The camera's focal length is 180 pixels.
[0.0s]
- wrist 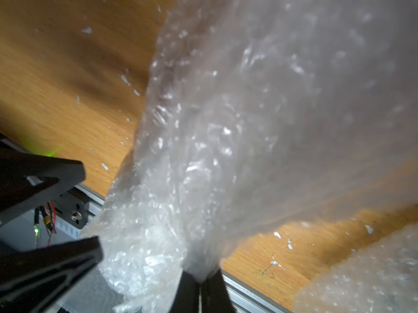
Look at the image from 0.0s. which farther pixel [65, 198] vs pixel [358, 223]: pixel [65, 198]
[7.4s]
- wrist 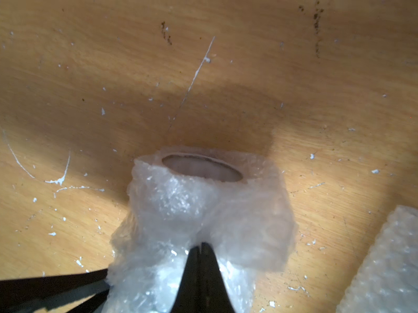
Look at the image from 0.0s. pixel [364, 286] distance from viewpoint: 13.8 cm
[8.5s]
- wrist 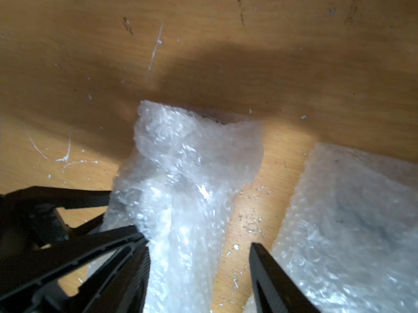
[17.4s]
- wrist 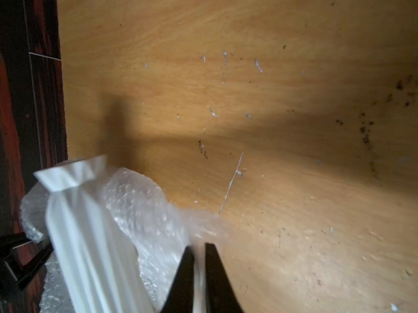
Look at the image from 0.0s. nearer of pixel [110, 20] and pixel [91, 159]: pixel [110, 20]
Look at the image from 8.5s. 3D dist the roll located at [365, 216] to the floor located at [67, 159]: 32.0 cm
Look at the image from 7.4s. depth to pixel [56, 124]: 17.6 cm
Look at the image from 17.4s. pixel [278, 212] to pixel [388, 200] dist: 6.1 cm
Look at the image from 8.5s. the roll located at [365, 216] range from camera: 9.5 cm
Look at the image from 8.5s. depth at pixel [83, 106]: 21.6 cm
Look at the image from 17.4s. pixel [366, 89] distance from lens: 10.7 cm
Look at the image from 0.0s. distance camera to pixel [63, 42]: 15.2 cm
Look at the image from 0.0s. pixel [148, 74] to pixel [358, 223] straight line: 21.8 cm
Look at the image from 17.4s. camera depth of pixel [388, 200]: 10.8 cm
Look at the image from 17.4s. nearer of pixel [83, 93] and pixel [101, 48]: pixel [101, 48]
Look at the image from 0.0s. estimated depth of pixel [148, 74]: 14.7 cm
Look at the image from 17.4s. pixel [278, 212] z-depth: 14.1 cm
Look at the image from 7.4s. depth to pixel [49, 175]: 18.9 cm
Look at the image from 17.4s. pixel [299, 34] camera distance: 12.2 cm
